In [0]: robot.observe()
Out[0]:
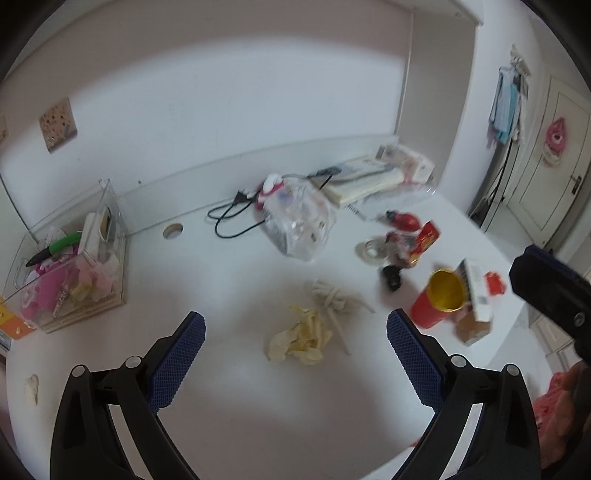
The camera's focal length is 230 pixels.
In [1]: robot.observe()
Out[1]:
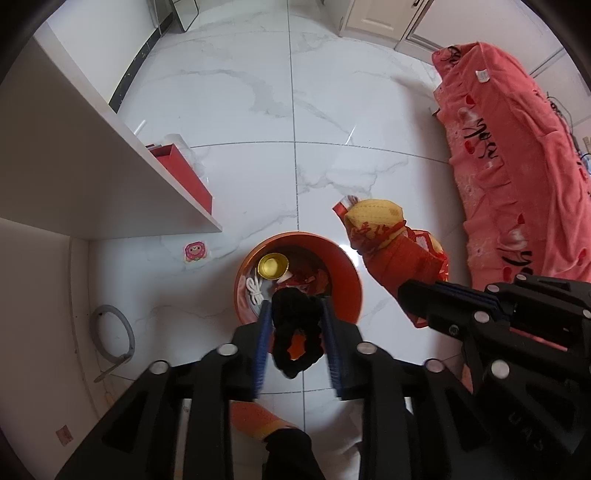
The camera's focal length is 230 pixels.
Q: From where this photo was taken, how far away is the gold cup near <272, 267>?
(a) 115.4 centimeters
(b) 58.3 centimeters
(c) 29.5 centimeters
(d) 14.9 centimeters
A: (b)
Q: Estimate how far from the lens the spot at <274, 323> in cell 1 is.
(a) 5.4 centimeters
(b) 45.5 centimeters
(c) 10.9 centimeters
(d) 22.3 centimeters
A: (c)
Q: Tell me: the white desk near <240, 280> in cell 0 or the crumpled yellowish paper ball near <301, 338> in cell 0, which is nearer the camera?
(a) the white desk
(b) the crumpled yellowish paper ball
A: (b)
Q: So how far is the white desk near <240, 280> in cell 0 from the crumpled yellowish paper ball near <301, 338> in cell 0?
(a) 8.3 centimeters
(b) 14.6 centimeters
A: (b)
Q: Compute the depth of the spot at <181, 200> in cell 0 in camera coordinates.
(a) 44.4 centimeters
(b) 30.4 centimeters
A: (a)
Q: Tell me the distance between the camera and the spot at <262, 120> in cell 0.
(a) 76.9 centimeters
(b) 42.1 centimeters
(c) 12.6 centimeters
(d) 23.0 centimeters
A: (b)
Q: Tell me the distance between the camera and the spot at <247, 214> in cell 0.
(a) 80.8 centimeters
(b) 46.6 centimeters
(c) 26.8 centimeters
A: (b)
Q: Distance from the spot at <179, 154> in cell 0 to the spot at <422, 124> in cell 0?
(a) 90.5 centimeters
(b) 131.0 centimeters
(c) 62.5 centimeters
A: (c)
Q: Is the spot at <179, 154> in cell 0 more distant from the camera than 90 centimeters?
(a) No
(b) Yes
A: (a)
